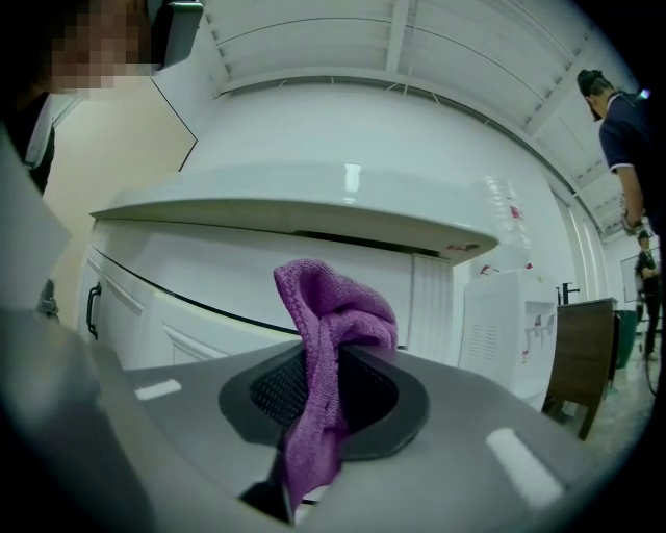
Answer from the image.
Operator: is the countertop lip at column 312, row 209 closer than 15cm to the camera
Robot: yes
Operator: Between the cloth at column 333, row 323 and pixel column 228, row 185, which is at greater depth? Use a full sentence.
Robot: Of the two, the cloth at column 333, row 323 and pixel column 228, row 185, the farther is pixel column 228, row 185.
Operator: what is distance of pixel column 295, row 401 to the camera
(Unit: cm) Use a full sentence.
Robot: The scene depth at pixel column 295, row 401 is 7.3cm.
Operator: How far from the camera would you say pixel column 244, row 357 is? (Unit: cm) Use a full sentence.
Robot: Seen from the camera, pixel column 244, row 357 lies at a depth of 6.4cm.
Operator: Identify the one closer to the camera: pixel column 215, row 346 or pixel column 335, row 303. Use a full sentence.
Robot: Between pixel column 215, row 346 and pixel column 335, row 303, the one that comes first in depth is pixel column 335, row 303.
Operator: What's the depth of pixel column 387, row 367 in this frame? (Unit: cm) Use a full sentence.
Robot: Along the camera's viewing axis, pixel column 387, row 367 is 6.1cm out.
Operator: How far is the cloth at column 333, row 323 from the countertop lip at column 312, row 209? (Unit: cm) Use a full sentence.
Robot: The Euclidean distance from the cloth at column 333, row 323 to the countertop lip at column 312, row 209 measures 8.2cm.
